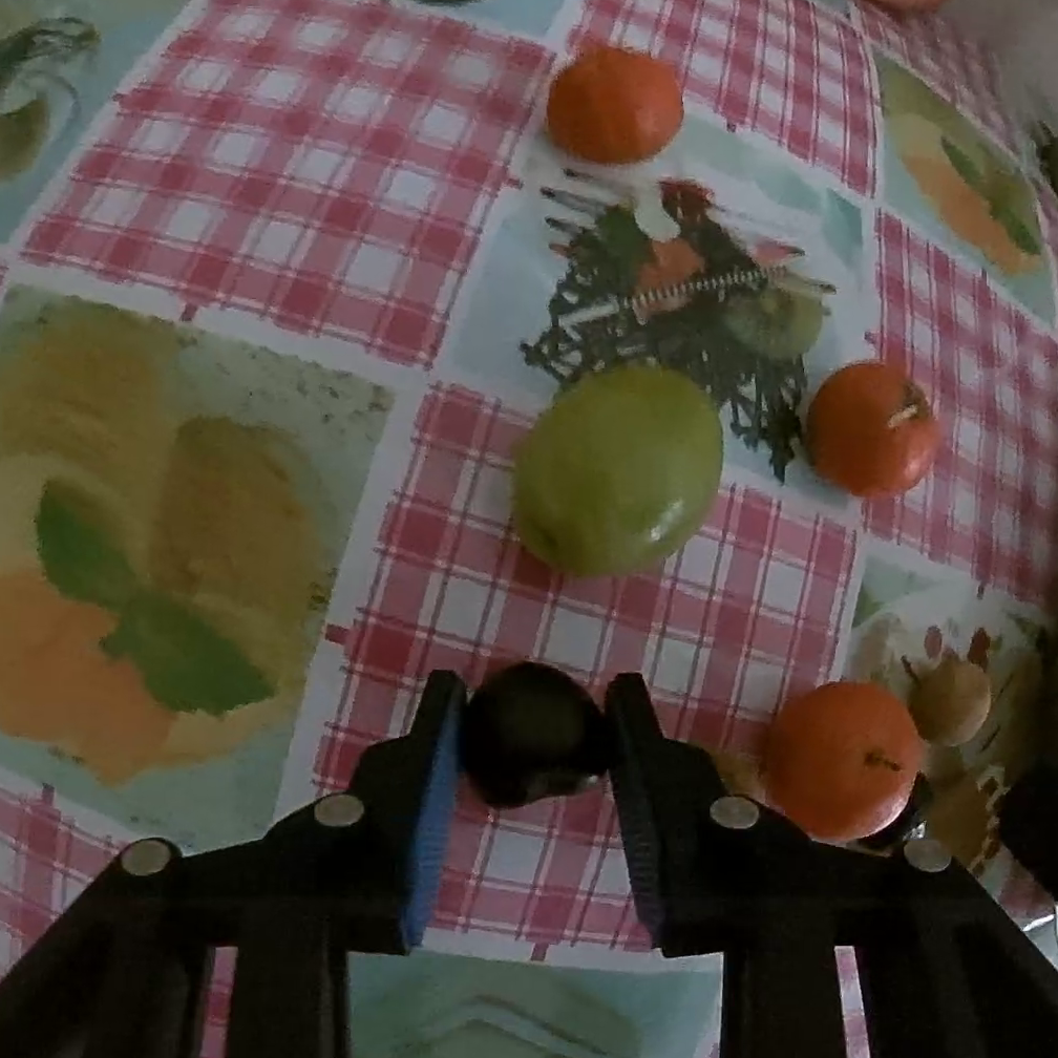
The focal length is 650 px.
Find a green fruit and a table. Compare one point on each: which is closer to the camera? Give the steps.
Green fruit: pixel (619, 467), depth ≈ 11.6 cm
Table: pixel (263, 128), depth ≈ 14.3 cm
Comparison: 11.6 < 14.3
Closer: green fruit
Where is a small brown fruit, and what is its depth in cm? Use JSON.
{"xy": [949, 700], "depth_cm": 14.7}
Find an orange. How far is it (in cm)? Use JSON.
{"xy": [872, 426], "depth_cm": 13.8}
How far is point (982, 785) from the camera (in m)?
0.167
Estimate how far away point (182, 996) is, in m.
0.049
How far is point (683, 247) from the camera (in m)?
0.165
